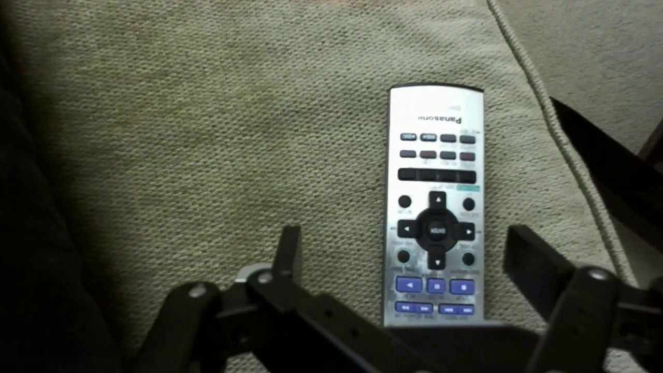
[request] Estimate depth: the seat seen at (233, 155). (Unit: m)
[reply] ~0.215 meters
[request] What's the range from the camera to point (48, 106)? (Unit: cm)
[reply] ~21.4 centimeters
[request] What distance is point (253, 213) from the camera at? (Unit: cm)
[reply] ~20.7 centimeters
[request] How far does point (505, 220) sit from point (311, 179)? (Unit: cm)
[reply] ~11.1 centimeters
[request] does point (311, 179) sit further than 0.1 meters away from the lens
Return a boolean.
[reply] true
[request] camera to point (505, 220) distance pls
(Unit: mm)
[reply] ~212 millimeters
